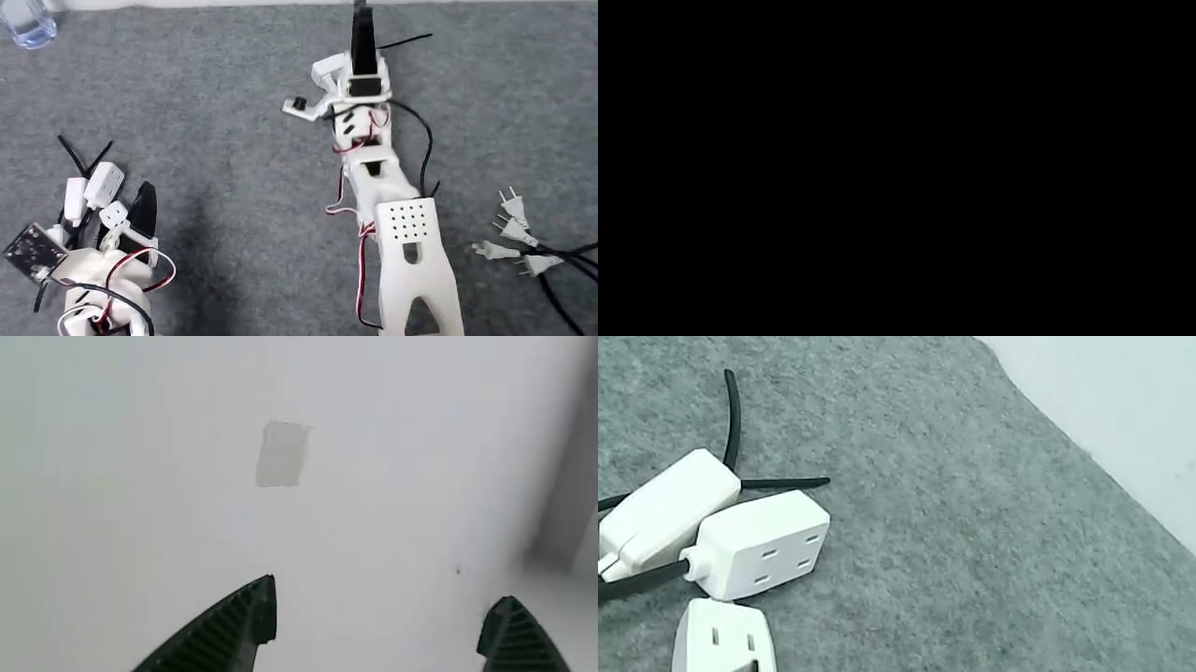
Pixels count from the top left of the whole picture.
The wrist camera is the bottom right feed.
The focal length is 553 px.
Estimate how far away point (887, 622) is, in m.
0.236
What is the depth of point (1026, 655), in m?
0.268
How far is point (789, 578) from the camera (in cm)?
21.1
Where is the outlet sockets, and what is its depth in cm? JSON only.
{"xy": [761, 543], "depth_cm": 18.4}
